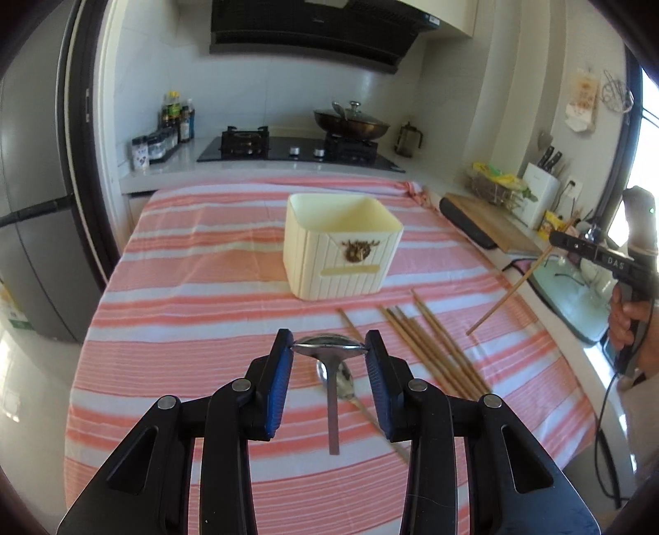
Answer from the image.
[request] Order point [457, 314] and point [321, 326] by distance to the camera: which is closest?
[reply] point [321, 326]
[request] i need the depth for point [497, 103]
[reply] approx. 72.4cm
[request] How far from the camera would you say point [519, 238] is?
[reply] approx. 58.8cm
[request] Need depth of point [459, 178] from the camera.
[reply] approx. 94.6cm
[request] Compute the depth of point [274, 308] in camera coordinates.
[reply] approx. 36.8cm
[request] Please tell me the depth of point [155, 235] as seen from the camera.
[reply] approx. 45.8cm
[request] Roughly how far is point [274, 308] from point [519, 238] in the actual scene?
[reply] approx. 69.5cm
